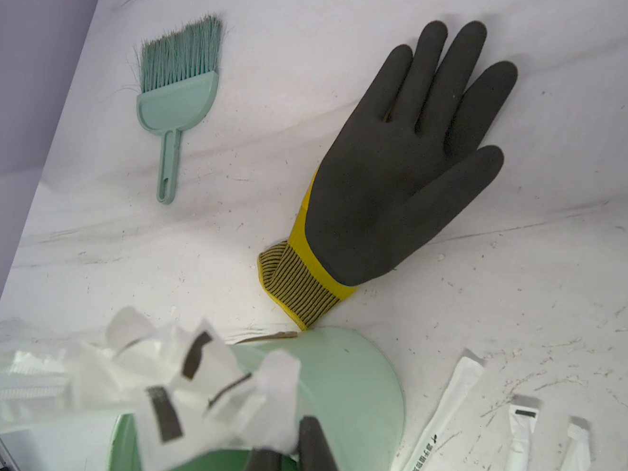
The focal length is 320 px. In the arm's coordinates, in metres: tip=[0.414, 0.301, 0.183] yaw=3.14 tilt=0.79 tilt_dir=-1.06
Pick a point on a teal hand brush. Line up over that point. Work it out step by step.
Teal hand brush: pixel (177, 88)
Spot straight below the gripper: (382, 372)
Offset right in the picture ≈ -0.212 m
Offset up in the picture ≈ 0.277 m
Picture right, in the arm's axes = (cos(yaw), sin(yaw)) = (cos(3.14), sin(3.14)) = (-1.000, 0.002)
Picture up, in the arm's axes = (-sin(yaw), cos(yaw)) = (-0.002, -1.000)
Move = offset right × picture right + offset up × picture up = -0.212 × (-1.000, 0.002) + 0.277 × (-0.002, -1.000) = (0.211, -0.277) m
New position = tip + move = (0.414, 0.301) + (0.211, -0.277) = (0.625, 0.024) m
Length of the move = √(0.211² + (-0.277)²) = 0.348 m
Lined up to begin with (within 0.02 m)? 0.348 ≥ 0.02, so no
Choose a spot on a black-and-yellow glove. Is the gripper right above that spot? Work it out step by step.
Black-and-yellow glove: pixel (404, 173)
Spot straight below the gripper: (382, 372)
Offset right in the picture ≈ 0.025 m
Offset up in the picture ≈ 0.131 m
Picture right, in the arm's axes = (cos(yaw), sin(yaw)) = (cos(3.14), sin(3.14)) = (-1.000, 0.002)
Picture up, in the arm's axes = (-sin(yaw), cos(yaw)) = (-0.002, -1.000)
Move = offset right × picture right + offset up × picture up = 0.025 × (-1.000, 0.002) + 0.131 × (-0.002, -1.000) = (-0.025, -0.131) m
New position = tip + move = (0.414, 0.301) + (-0.025, -0.131) = (0.389, 0.170) m
Length of the move = √((-0.025)² + (-0.131)²) = 0.133 m
Lined up (within 0.02 m)? 0.133 ≥ 0.02, so no
